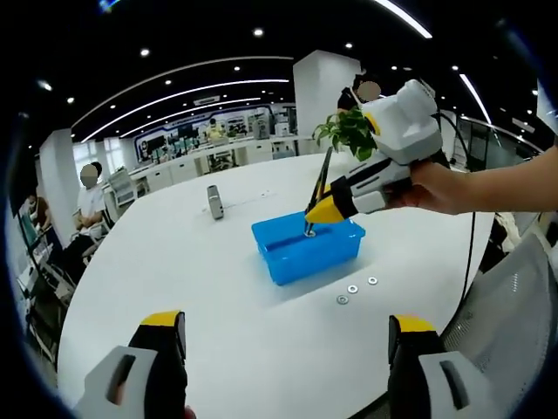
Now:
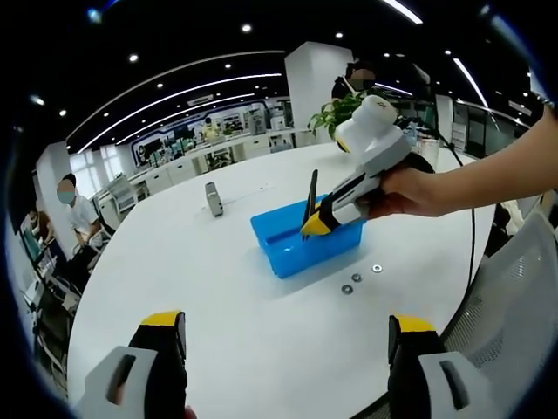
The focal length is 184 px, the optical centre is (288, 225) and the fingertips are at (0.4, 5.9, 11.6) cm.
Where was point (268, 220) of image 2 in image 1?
[268, 227]
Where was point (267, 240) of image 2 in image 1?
[267, 247]
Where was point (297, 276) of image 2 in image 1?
[295, 284]
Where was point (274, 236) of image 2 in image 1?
[274, 243]
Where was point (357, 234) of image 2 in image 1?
[355, 247]
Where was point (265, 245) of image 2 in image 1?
[265, 252]
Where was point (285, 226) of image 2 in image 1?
[286, 234]
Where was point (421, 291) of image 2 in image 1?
[415, 304]
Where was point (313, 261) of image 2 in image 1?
[310, 270]
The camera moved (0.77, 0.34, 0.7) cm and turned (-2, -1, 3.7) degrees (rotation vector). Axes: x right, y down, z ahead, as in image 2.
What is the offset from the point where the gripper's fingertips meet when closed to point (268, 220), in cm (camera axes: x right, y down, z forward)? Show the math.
In image 1: (268, 227)
Lens distortion: small
Corrected for the turn = (268, 227) rotated by (2, 1, -3.7) degrees = (271, 222)
Shift in x = 271 - 268 = 3 px, too small to triangulate
Estimated depth ≈ 33.5 cm
Right of the camera = (x - centre x) × depth / focal length = (268 - 288) × 33.5 / 184 = -3.6 cm
Down from the camera = (y - centre y) × depth / focal length = (220 - 225) × 33.5 / 184 = -0.9 cm
Offset = (right, down, depth) - fingertips = (-3.6, -0.9, 33.5) - (0.4, 5.9, 11.6) = (-4.0, -6.8, 21.9) cm
Between the fingers? no
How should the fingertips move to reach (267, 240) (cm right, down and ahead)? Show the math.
In image 1: (267, 247)
Lens distortion: small
Corrected for the turn = (267, 247) rotated by (2, 1, -3.7) degrees = (272, 242)
Shift in x = 272 - 267 = 5 px, too small to triangulate
Estimated depth ≈ 34.3 cm
Right of the camera = (x - centre x) × depth / focal length = (267 - 288) × 34.3 / 184 = -3.9 cm
Down from the camera = (y - centre y) × depth / focal length = (240 - 225) × 34.3 / 184 = 2.8 cm
Offset = (right, down, depth) - fingertips = (-3.9, 2.8, 34.3) - (0.4, 5.9, 11.6) = (-4.3, -3.1, 22.7) cm
Between the fingers? no
